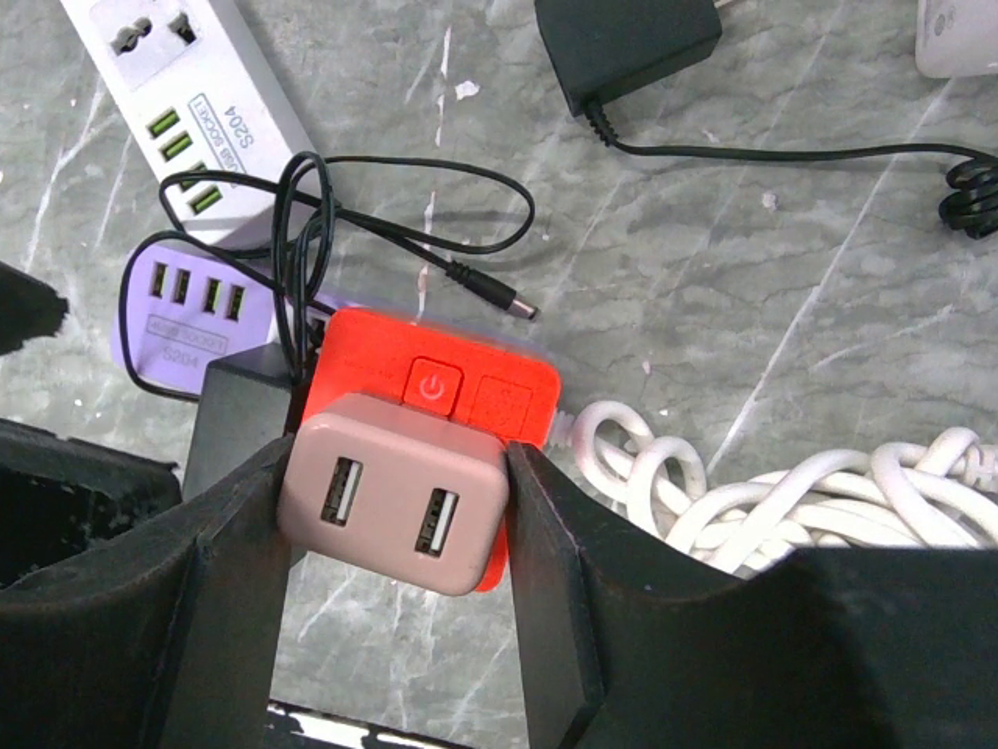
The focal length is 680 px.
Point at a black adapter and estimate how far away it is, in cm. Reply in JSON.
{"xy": [619, 42], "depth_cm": 20.7}
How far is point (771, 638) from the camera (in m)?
0.039
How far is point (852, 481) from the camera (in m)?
0.207
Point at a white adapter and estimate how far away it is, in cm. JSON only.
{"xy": [981, 38], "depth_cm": 17.9}
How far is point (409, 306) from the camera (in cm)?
25.7
